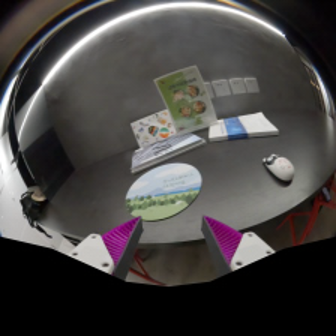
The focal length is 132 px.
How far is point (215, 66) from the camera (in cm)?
49.7
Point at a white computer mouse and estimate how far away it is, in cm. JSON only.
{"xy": [279, 167], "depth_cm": 21.0}
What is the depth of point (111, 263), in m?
0.062
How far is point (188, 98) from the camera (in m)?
0.548
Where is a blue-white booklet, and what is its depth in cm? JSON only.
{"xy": [243, 128], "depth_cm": 44.9}
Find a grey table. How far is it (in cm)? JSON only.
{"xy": [90, 177], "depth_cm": 64.3}
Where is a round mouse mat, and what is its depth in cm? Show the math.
Location: (164, 191)
Opposite edges: (128, 209), (199, 174)
Size in pixels = √((199 − 128)² + (209 − 174)²) = 79 px
Physical size ≈ 20.9 cm
Depth = focal length × physical size ÷ size in pixels = 132 × 20.9 ÷ 79 = 34.9 cm
